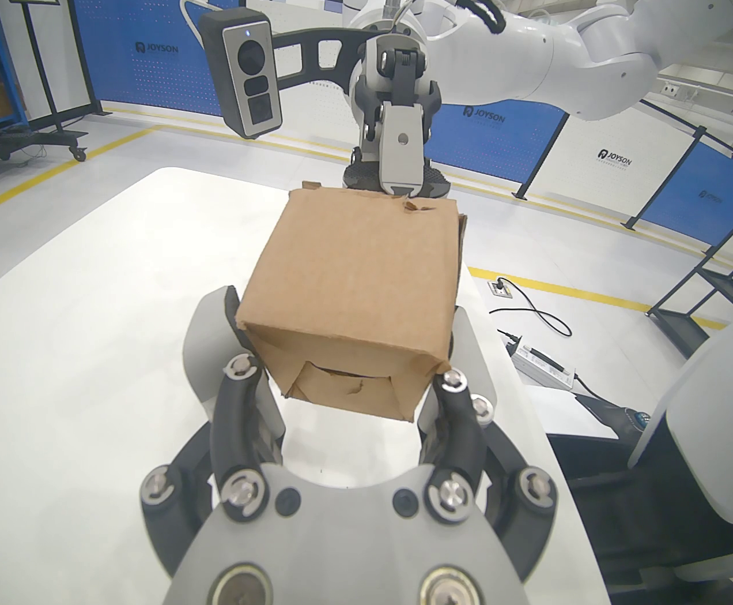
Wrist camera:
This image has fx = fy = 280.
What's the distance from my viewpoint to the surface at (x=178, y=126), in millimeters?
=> 2507 mm.
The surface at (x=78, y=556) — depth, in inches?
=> 5.0 in.
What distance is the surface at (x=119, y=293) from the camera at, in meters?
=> 0.270 m.
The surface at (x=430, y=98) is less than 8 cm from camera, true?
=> Nope.
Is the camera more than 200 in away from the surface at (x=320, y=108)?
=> Nope.
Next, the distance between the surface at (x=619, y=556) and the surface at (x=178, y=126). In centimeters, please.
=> 376.3 cm.
